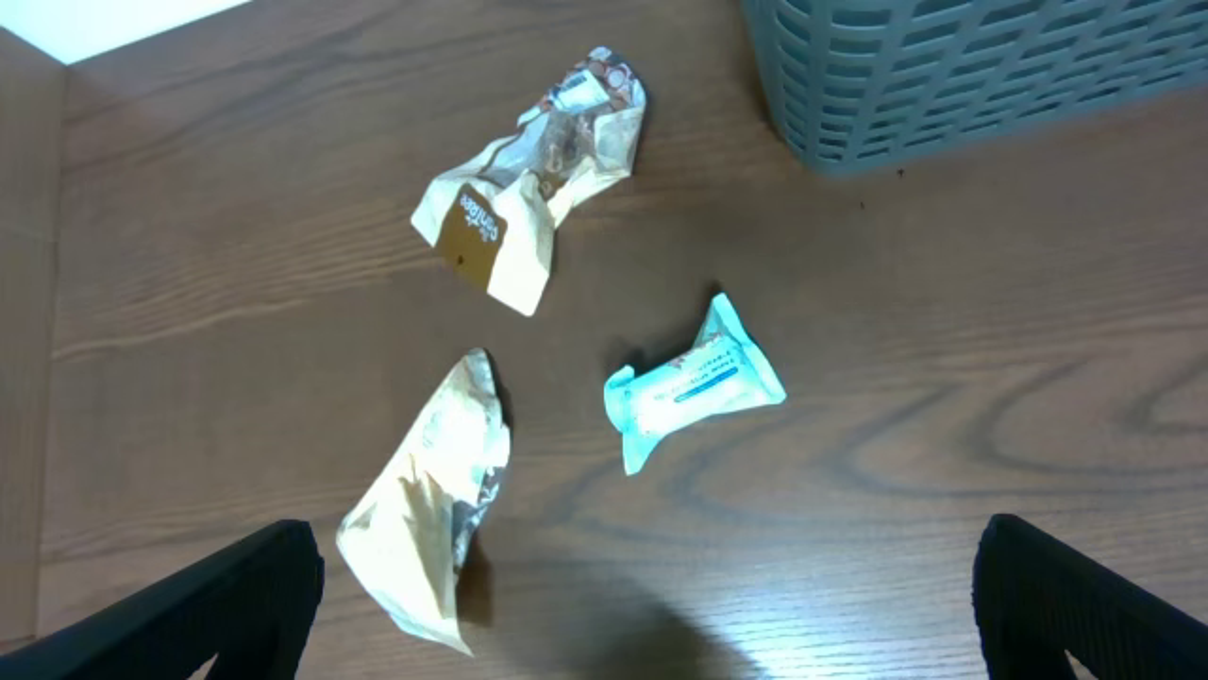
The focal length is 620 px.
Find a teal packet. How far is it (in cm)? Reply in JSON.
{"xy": [720, 378], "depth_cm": 41.5}
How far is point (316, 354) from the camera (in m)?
0.534
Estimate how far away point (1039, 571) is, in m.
0.074
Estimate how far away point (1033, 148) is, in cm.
44.2
